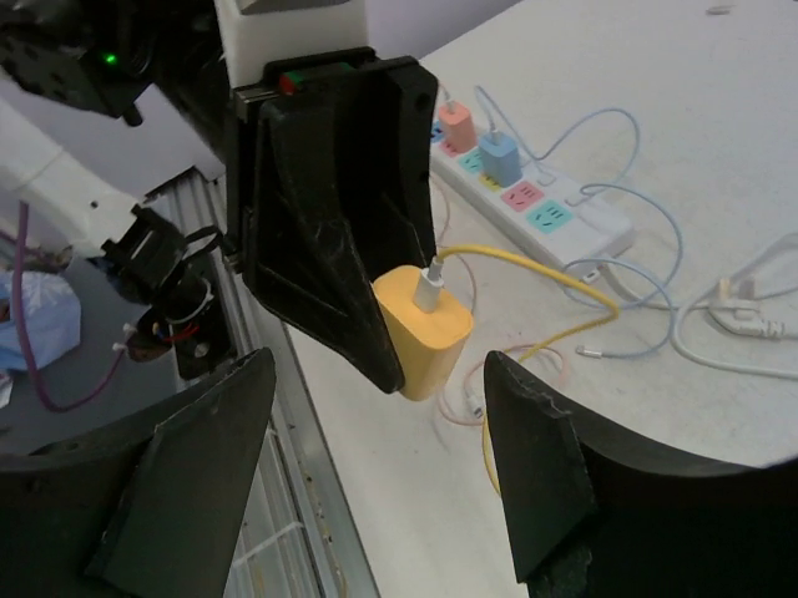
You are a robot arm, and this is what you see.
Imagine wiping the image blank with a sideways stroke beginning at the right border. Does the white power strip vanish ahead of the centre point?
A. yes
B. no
A.
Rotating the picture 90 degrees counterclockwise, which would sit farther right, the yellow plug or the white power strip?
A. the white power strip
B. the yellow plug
B.
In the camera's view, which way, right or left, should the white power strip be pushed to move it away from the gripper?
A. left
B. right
B.
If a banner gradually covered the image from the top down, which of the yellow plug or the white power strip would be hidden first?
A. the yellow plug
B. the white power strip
B.
